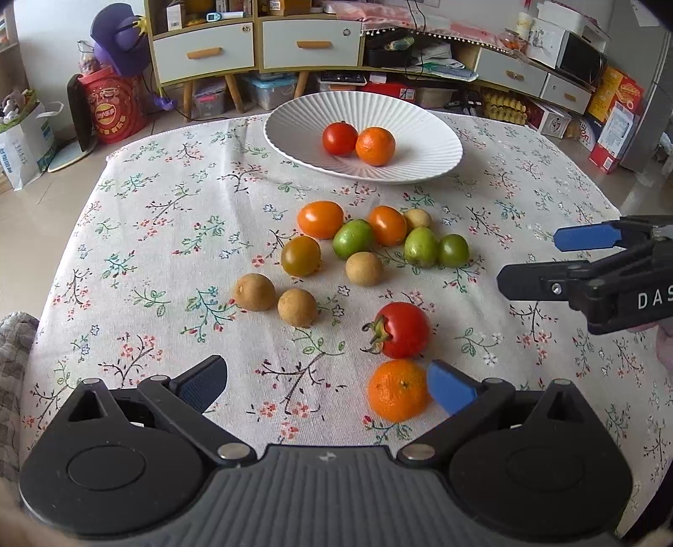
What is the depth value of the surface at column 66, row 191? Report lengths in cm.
Depth: 80.9cm.
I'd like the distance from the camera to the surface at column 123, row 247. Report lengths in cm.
The camera is 24.3cm from the surface at column 123, row 247.
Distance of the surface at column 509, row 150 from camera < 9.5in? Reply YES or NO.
NO.
